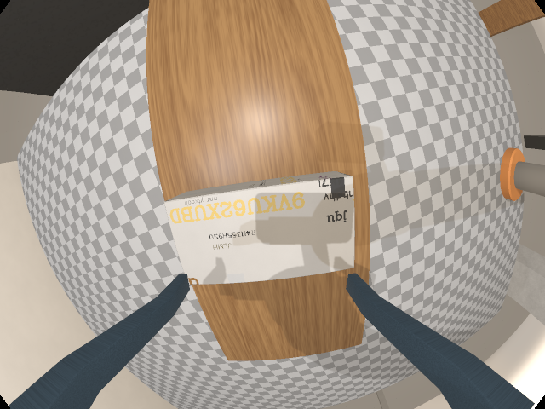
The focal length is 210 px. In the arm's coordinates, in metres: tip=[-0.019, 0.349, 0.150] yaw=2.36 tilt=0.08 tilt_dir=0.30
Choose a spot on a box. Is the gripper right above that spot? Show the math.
Box: at (265, 228)
Going straight down, the gripper lands at: (270, 239)
Gap right in the picture ≈ -0.004 m
Gap up in the picture ≈ 0.009 m
Picture right, in the arm's axes = (cos(yaw), sin(yaw)) = (cos(2.36), sin(2.36)) = (-0.710, 0.704)
Picture up, in the arm's axes = (-sin(yaw), cos(yaw)) = (-0.704, -0.710)
Move = gap right × picture right + gap up × picture up = -0.004 × (-0.710, 0.704) + 0.009 × (-0.704, -0.710) = (-0.003, -0.009) m
Goal = tip + move = (-0.019, 0.349) + (-0.003, -0.009) = (-0.022, 0.340) m
Distance to move = √((-0.003)² + (-0.009)²) = 0.009 m
Lined up (within 0.02 m)? 0.009 < 0.02, so yes
